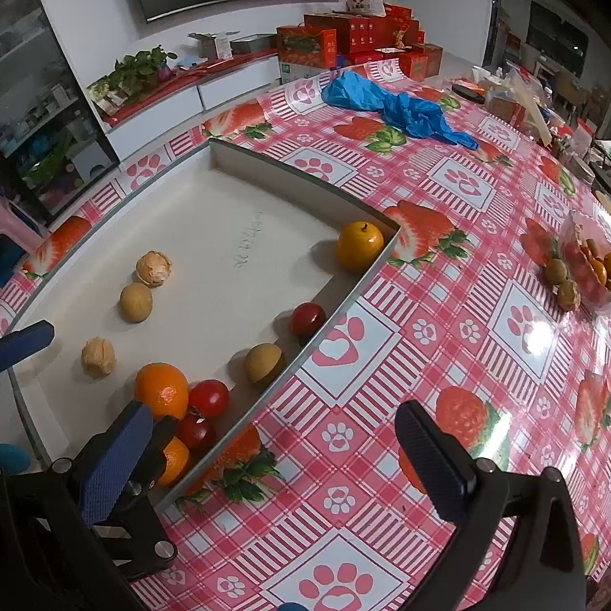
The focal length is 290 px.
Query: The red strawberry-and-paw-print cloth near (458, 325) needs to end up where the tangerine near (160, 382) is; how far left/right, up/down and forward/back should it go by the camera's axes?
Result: left by 7.9 inches; down by 1.2 inches; back by 1.2 inches
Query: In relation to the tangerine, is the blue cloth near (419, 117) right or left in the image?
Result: right
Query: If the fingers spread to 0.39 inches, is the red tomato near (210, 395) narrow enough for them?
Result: nope
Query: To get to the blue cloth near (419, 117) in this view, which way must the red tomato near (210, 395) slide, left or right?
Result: right
